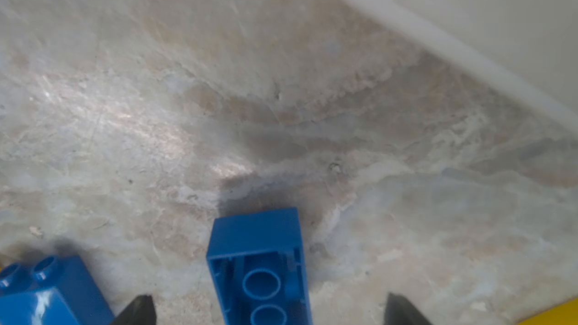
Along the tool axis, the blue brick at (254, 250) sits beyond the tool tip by 12 mm.
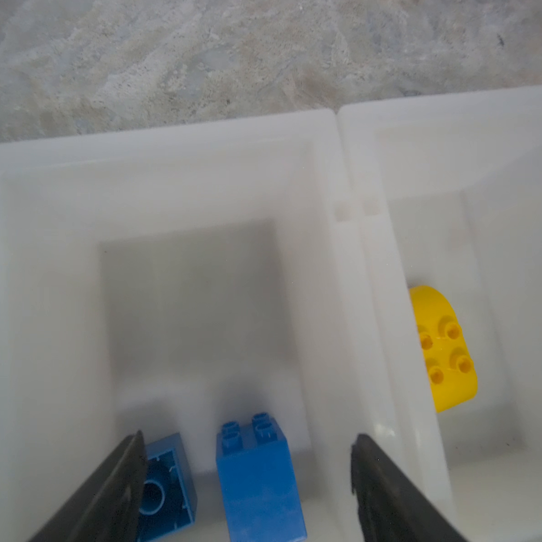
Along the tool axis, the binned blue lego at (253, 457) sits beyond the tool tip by 23 mm.
